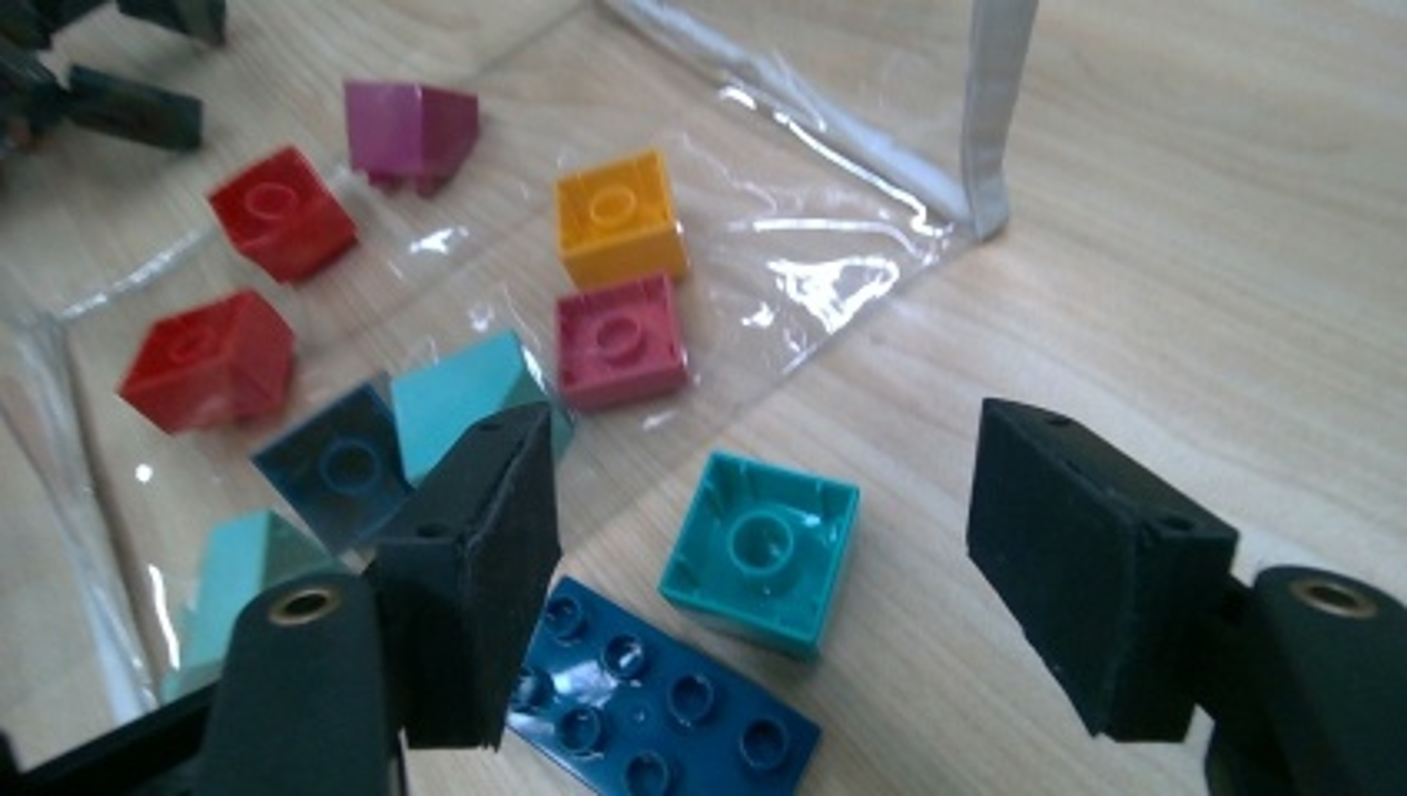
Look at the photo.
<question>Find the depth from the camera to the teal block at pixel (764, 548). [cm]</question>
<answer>Around 14.5 cm.</answer>
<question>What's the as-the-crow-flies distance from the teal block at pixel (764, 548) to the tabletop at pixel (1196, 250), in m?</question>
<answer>That's roughly 0.134 m.</answer>
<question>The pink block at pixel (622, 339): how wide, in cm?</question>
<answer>Around 3.2 cm across.</answer>
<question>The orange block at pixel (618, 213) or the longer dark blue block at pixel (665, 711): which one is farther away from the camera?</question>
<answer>The orange block is the farther one.</answer>
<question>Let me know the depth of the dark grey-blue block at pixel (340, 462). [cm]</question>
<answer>Its depth is about 17.2 cm.</answer>
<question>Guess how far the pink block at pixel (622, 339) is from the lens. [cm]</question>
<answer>Roughly 18.8 cm.</answer>
